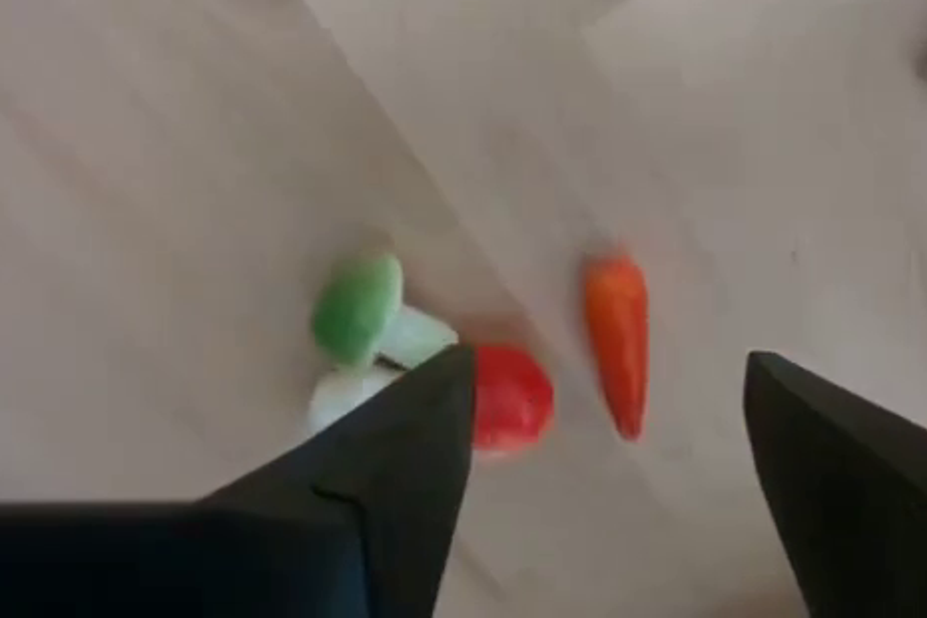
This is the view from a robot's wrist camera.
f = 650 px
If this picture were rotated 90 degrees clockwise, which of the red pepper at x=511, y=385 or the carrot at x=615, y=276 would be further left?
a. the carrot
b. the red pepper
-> b. the red pepper
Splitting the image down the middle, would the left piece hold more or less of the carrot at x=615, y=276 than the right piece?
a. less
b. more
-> a. less
